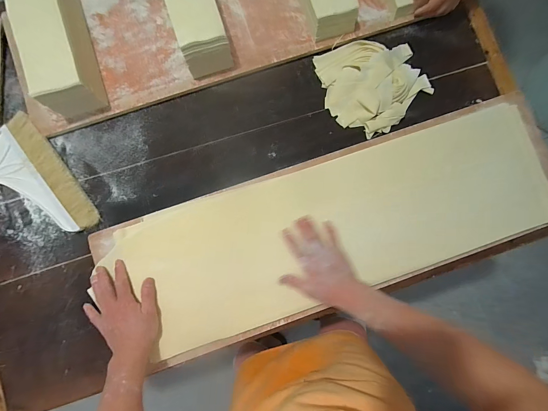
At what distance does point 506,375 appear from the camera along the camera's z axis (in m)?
0.305

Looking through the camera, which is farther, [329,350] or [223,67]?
[329,350]

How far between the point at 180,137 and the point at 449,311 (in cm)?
156.6

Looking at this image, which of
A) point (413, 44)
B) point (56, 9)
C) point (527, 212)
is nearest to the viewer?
point (56, 9)

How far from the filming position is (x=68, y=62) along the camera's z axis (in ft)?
1.678

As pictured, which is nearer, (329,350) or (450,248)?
(450,248)

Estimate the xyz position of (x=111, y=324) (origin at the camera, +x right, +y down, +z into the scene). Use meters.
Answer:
(-0.294, 0.215, 0.500)

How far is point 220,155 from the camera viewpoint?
59.8 centimetres

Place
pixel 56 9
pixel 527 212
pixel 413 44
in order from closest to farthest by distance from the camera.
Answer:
pixel 56 9 → pixel 527 212 → pixel 413 44

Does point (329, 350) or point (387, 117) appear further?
point (329, 350)

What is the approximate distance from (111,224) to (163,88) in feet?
1.033

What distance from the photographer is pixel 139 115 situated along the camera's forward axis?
613 millimetres

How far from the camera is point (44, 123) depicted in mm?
589

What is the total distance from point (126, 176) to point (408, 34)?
2.382 ft

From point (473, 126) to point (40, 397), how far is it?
3.420 feet

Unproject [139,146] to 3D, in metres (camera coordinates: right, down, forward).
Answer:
(-0.296, -0.130, 0.605)

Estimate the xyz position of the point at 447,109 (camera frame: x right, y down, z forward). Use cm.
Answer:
(39.0, -21.6, 62.1)

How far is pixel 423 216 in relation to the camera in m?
0.578

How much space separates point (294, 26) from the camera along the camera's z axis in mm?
626

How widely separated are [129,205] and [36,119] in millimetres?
274

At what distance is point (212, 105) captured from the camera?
621 mm

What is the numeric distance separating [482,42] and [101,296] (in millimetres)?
1032

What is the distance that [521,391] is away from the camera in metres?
0.288
